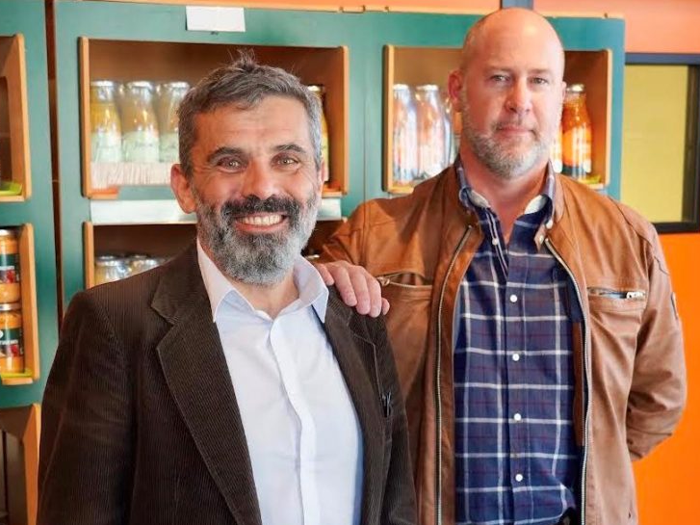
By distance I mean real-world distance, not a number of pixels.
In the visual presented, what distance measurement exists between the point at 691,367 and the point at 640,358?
183cm

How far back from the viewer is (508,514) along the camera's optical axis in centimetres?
200

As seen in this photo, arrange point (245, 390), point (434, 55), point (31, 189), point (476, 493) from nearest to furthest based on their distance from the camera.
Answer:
point (245, 390) → point (476, 493) → point (31, 189) → point (434, 55)

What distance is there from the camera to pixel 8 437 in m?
2.72

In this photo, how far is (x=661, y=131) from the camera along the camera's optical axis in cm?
379

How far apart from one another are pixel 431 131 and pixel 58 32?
41.1 inches

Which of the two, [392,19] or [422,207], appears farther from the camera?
[392,19]

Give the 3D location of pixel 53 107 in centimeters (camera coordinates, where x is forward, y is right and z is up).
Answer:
(245, -72, 37)

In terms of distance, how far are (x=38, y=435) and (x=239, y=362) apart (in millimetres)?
1096

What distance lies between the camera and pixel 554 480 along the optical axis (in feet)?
6.57

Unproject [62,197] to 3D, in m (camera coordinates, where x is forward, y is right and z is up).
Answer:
(2.40, -0.68, 0.15)

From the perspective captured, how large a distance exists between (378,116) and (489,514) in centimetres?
112

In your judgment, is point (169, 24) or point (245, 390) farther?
point (169, 24)

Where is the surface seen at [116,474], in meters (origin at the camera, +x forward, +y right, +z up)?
(1.47, -0.34, -0.31)

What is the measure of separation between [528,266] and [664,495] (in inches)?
89.9

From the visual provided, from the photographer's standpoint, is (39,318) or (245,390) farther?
(39,318)

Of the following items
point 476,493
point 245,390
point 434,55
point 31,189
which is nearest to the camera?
point 245,390

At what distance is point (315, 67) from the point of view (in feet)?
9.07

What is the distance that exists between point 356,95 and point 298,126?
106 centimetres

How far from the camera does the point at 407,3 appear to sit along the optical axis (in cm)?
328

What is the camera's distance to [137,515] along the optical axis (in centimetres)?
147

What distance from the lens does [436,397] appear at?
1.99 metres

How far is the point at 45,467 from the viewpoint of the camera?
1531 mm
